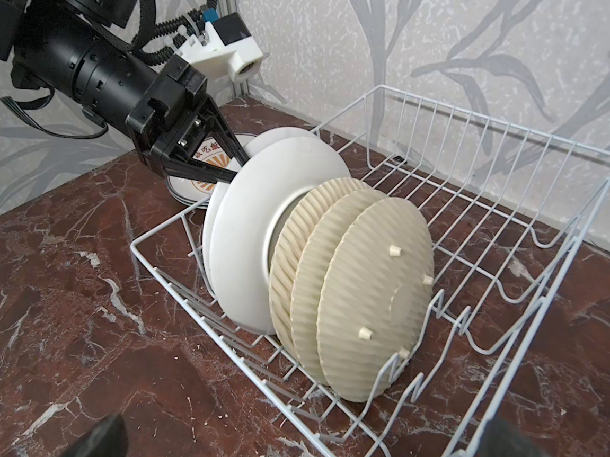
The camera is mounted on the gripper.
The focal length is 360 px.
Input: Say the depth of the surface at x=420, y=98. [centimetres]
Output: about 54.5 centimetres
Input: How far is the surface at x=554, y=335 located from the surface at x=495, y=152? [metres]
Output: about 0.272 metres
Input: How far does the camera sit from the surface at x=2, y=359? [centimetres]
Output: about 41.2 centimetres
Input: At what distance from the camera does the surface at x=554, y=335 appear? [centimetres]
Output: about 39.8 centimetres
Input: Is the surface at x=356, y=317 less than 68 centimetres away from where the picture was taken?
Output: yes
